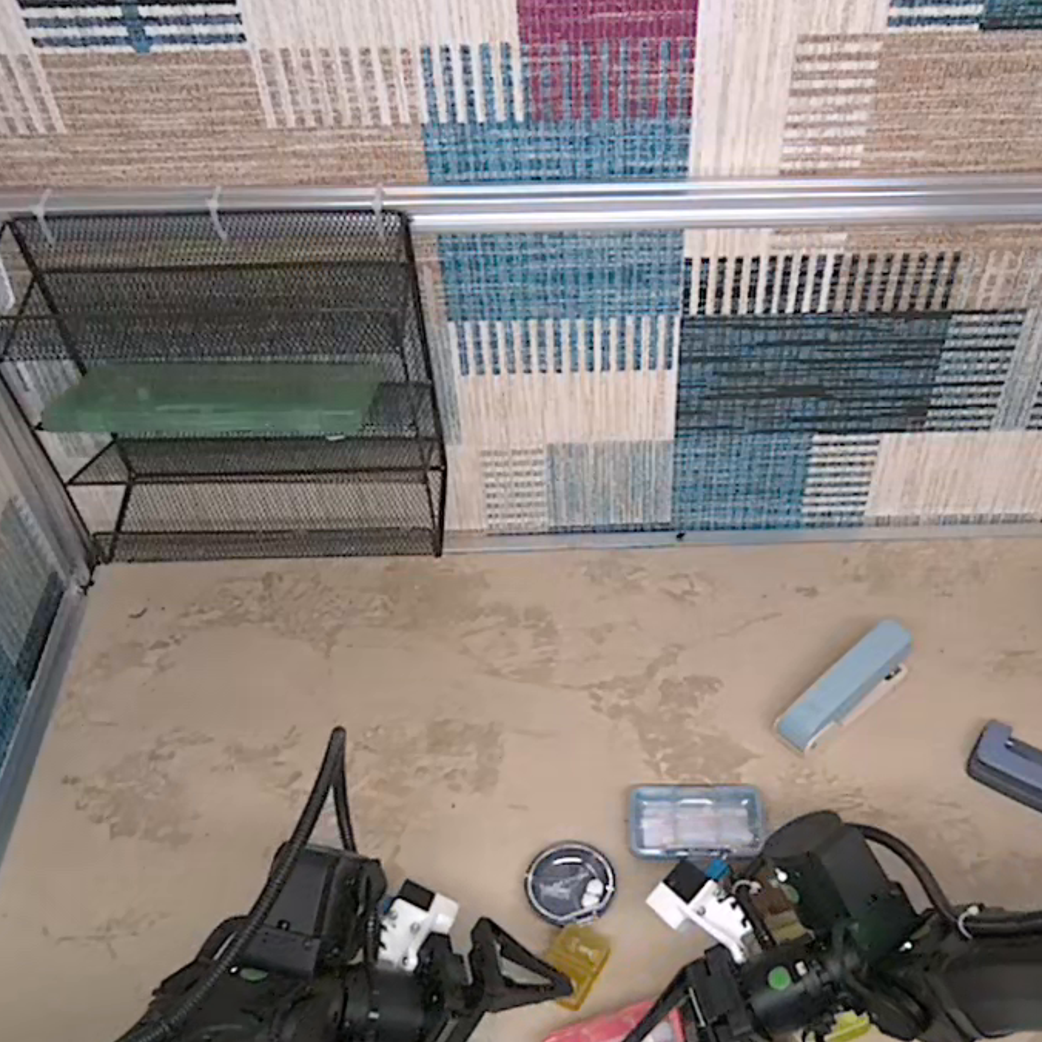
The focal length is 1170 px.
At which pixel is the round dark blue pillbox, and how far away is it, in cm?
(569, 884), 97.2 cm
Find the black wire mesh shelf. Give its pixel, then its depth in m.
(236, 386), 1.100 m
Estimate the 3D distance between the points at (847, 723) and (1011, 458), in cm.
36.2
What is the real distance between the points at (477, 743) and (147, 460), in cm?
44.7
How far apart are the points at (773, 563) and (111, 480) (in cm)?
68.2
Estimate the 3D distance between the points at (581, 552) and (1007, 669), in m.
0.440
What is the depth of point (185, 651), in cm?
115.7
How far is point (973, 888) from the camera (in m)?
0.974
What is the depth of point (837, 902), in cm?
75.2
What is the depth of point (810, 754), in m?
1.044
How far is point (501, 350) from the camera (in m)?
1.101
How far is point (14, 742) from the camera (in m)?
1.140
